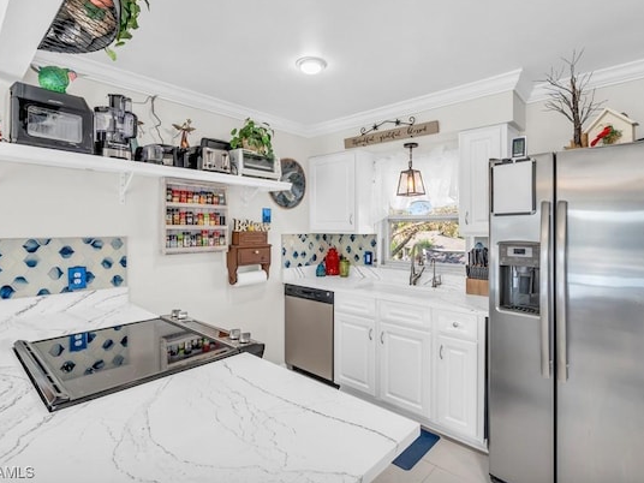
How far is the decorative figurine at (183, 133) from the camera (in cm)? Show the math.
Edge pixels: (178, 123), (187, 148)
Actual size ≈ 19.0 cm
Apparent size = sqrt((187 - 178)^2 + (148 - 123)^2) = 27 px
Focal length ≈ 370 px
Depth = focal length * actual size / apparent size = 370 * 19.0 / 27 = 260.4 cm
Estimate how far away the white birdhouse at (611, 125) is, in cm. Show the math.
Edge pixels: (584, 131), (635, 131)
Actual size ≈ 27.6 cm
Apparent size = 635 - 584 = 51 px
Depth = focal length * actual size / apparent size = 370 * 27.6 / 51 = 200.2 cm
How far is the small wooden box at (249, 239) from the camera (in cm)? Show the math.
Edge pixels: (231, 239), (268, 238)
Actual size ≈ 30.1 cm
Apparent size = sqrt((268 - 231)^2 + (239 - 238)^2) = 37 px
Depth = focal length * actual size / apparent size = 370 * 30.1 / 37 = 301.0 cm
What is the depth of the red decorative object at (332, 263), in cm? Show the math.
Edge pixels: (332, 247), (332, 275)
Actual size ≈ 28.0 cm
Apparent size = 275 - 247 = 28 px
Depth = focal length * actual size / apparent size = 370 * 28.0 / 28 = 370.0 cm
